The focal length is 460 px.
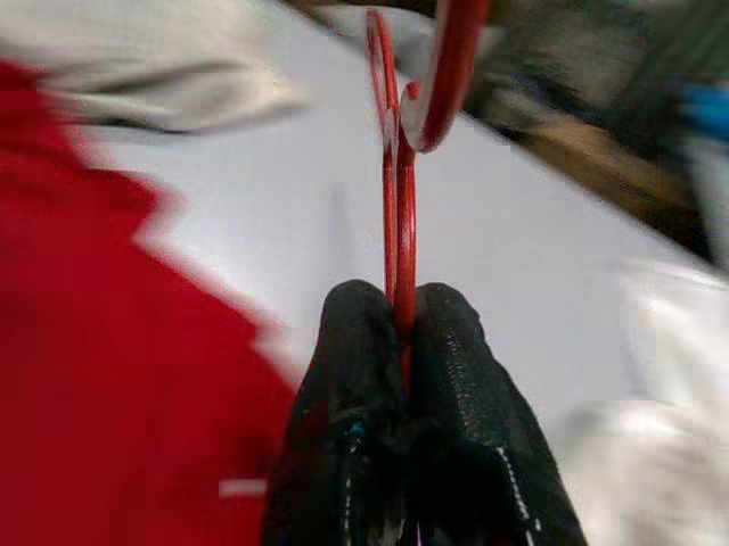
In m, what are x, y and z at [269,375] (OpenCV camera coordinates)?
(-0.053, 0.059, 0.260)

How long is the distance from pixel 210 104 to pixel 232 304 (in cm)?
23.2

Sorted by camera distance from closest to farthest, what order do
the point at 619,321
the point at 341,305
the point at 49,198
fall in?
1. the point at 341,305
2. the point at 49,198
3. the point at 619,321

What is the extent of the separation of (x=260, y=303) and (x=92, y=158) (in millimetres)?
151

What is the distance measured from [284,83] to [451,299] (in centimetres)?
51.5

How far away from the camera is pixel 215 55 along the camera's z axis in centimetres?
41.8

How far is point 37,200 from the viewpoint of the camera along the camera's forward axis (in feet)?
0.86

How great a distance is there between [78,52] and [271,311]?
10.20 inches

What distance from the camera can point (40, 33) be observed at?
346mm

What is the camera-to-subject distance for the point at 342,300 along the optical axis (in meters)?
0.08

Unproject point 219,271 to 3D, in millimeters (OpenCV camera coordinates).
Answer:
(-97, 1, 312)

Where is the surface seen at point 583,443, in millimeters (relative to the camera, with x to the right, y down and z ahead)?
(143, 112, 298)

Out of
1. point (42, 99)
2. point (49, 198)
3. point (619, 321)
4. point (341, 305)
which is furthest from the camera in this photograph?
point (619, 321)

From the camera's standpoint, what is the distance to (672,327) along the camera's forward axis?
0.44 meters

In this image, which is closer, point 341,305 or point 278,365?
point 341,305

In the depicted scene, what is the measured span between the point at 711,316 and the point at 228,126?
506 millimetres

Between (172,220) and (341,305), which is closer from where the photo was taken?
(341,305)

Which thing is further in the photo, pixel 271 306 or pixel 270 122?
pixel 270 122

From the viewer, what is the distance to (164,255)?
11.40 inches

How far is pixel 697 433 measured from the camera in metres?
0.33

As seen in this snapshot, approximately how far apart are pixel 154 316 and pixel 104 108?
0.21m

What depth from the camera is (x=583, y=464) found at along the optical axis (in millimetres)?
288

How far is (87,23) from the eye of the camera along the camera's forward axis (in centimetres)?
36.2
